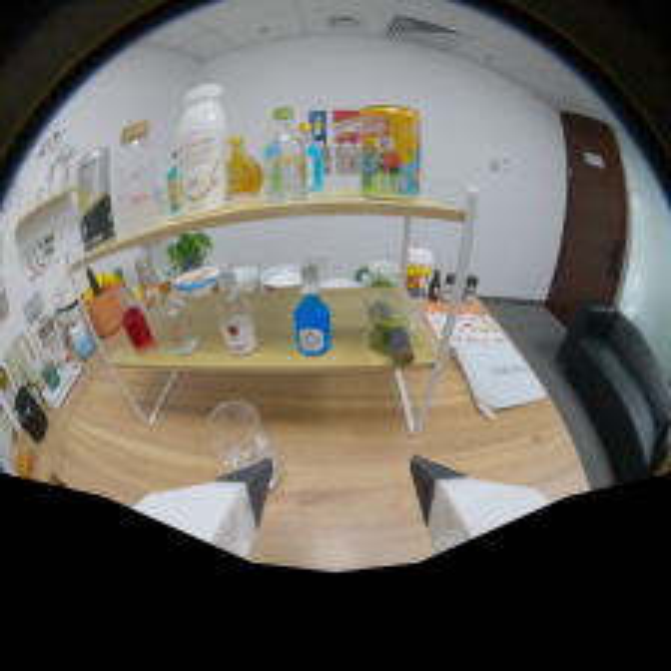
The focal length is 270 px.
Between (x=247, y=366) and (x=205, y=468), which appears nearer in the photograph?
(x=247, y=366)

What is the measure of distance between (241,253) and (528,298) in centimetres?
291.8

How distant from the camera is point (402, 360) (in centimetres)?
23.8

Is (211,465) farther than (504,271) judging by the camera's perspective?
No

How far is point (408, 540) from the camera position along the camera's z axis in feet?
0.801

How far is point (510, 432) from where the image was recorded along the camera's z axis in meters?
0.360

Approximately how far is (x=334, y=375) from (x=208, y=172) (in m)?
0.405

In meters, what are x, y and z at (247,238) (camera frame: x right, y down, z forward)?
(-0.719, -0.808, 1.939)

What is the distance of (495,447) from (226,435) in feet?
1.333

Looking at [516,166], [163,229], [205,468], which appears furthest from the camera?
[516,166]

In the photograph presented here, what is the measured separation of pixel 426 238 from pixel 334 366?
201.6cm

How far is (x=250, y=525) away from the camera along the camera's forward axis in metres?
0.088

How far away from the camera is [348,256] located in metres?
2.055

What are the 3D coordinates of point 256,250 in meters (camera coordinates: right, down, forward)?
(-0.653, -0.717, 2.001)

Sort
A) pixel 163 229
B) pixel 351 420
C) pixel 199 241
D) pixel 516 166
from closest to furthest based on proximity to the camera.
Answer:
pixel 163 229
pixel 351 420
pixel 199 241
pixel 516 166

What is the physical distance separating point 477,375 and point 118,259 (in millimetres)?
1597

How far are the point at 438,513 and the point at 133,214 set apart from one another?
1.134ft

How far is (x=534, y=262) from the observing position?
2011mm

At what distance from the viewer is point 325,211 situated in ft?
0.628

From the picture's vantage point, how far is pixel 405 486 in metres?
0.311

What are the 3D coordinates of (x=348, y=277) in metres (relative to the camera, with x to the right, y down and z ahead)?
(0.112, -0.508, 2.164)

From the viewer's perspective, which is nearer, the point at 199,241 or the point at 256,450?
the point at 256,450

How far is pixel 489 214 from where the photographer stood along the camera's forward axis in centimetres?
179.1
